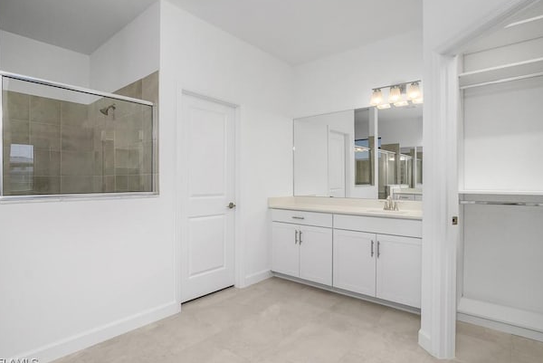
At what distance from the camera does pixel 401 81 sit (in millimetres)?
3180

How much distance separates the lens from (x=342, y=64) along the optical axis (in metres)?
3.58

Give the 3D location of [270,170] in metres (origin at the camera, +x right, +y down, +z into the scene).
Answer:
(-0.02, -0.13, 3.69)

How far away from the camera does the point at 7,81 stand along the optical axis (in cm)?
182

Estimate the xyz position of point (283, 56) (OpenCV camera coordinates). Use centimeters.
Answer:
(15, -152, 374)

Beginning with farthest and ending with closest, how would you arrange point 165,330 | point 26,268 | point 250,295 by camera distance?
1. point 250,295
2. point 165,330
3. point 26,268

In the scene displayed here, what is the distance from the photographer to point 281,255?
3.52 metres

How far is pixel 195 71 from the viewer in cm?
286

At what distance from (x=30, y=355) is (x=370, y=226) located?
2.66 meters

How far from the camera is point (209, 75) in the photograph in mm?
2989

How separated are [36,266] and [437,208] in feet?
8.49

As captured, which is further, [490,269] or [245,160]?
[245,160]

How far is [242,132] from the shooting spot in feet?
10.9

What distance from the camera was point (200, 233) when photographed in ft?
9.93

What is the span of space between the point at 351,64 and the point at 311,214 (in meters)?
1.77

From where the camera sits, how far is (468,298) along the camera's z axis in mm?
2647

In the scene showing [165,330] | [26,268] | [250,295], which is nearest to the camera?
[26,268]

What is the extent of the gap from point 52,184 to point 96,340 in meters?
1.14

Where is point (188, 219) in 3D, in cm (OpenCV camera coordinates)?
(-79, 36, 293)

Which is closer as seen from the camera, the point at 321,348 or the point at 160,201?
the point at 321,348

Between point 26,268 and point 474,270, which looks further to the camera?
point 474,270

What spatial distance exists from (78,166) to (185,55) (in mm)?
1337

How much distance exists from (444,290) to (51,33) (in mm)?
4178
